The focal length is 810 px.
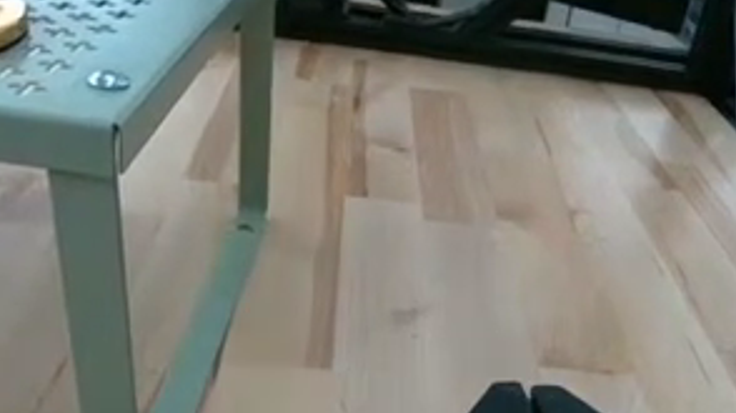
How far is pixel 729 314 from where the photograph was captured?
15.34 inches

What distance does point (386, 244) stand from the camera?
41.0cm

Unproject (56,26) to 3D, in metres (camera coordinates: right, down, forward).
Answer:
(-0.080, -0.046, 0.225)

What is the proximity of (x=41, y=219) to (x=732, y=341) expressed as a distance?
0.331m

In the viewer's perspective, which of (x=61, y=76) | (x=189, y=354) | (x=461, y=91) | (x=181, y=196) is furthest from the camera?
(x=461, y=91)

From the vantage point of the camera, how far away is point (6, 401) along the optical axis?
0.286m

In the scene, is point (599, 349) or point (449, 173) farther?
point (449, 173)

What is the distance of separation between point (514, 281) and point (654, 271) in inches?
3.37

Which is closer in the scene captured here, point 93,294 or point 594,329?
point 93,294

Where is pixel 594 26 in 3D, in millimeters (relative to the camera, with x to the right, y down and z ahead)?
(208, -164, 738)

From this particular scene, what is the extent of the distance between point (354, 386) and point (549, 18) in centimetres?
49.7

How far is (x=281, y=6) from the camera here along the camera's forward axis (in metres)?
0.676

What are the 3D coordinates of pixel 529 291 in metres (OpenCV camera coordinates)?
(0.079, 0.041, 0.387)

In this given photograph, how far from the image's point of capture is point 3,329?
321mm

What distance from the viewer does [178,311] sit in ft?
1.123

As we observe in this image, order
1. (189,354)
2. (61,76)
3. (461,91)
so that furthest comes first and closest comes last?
(461,91) > (189,354) > (61,76)

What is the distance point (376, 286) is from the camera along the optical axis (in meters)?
0.374

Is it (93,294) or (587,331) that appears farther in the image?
(587,331)

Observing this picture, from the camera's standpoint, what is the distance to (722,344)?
0.366 m

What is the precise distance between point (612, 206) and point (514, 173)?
2.50 inches

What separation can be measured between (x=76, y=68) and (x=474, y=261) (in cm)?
24.5

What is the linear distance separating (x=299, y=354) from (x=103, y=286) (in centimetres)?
13.6

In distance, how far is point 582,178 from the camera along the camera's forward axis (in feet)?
1.668
